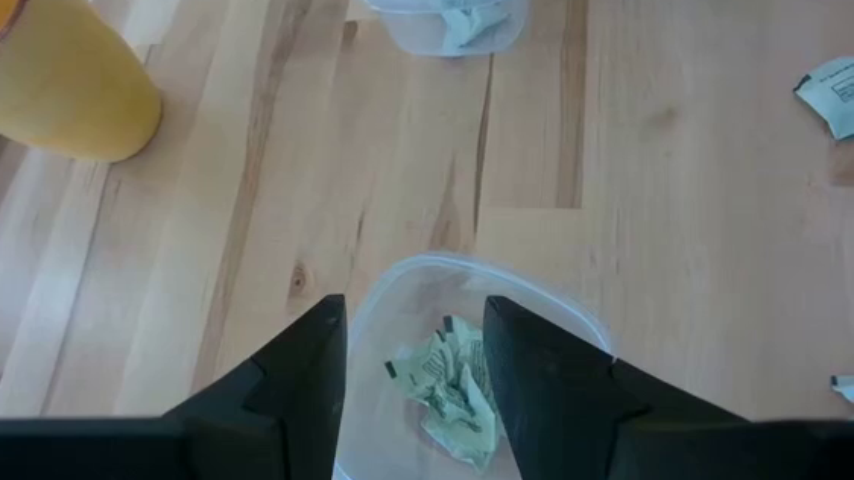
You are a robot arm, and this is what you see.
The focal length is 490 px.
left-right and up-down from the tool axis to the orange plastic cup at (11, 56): left 169 mm; up 54 mm
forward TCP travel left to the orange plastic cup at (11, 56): 130 mm
